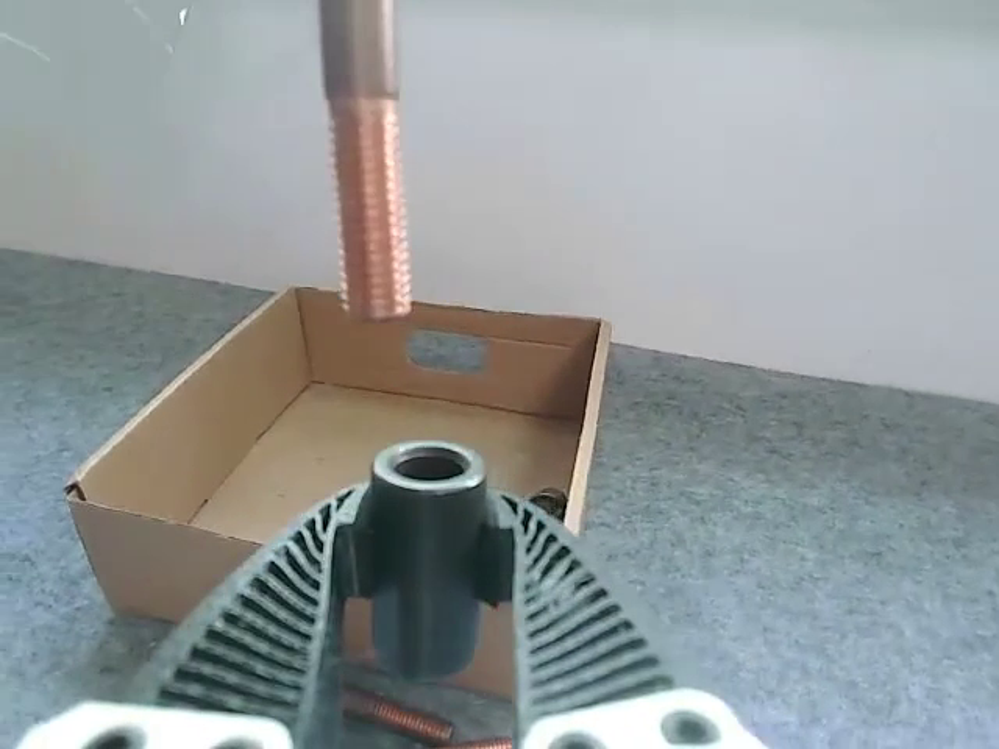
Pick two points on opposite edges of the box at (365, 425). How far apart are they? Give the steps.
Physical size: about 21.7 cm
Edges: (67, 491), (602, 373)
Apparent size = sqrt((602 - 67)^2 + (491 - 373)^2) = 548 px
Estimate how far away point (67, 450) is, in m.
0.391
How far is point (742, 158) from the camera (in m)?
0.405
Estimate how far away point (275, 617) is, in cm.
9.1
